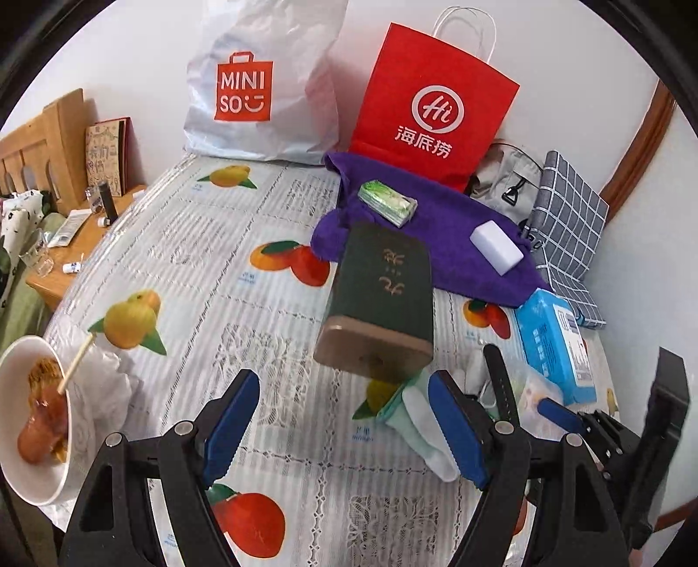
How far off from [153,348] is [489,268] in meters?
0.430

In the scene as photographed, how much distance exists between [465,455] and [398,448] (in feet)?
0.452

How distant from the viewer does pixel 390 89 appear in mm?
307

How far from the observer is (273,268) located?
0.259m

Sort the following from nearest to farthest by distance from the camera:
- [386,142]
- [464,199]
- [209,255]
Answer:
1. [209,255]
2. [386,142]
3. [464,199]

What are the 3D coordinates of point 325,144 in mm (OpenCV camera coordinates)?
(-31, -254, 374)

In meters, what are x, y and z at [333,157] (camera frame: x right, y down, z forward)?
(-0.017, -0.207, 0.341)

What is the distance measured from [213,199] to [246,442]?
0.280 meters

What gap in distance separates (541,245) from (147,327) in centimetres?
57.6

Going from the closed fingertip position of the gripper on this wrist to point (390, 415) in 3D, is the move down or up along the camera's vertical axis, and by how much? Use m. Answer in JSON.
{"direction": "down", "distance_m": 0.053}

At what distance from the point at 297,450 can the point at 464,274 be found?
0.812ft

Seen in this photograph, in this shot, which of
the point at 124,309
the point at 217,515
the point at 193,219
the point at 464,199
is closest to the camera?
the point at 217,515

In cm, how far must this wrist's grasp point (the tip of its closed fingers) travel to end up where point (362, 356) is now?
6.3

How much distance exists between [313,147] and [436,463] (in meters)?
0.425

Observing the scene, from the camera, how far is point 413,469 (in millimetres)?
183

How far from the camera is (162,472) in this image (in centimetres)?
4.9

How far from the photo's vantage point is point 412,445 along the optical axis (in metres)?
0.194

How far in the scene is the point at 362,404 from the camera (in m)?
0.207

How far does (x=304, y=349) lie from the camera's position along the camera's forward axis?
221mm

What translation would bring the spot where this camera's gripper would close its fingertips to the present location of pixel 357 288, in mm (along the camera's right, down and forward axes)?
(9, -45, 61)

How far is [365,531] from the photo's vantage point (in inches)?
5.70

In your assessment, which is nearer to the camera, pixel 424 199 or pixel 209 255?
pixel 209 255

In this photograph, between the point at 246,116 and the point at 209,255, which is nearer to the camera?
the point at 209,255

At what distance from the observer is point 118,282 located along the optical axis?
7.73 inches

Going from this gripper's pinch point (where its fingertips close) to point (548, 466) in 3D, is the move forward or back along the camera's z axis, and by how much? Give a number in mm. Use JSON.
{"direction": "back", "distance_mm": 76}

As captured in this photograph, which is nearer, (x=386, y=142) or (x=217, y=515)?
(x=217, y=515)

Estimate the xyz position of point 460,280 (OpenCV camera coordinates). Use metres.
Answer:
(0.134, -0.026, 0.290)
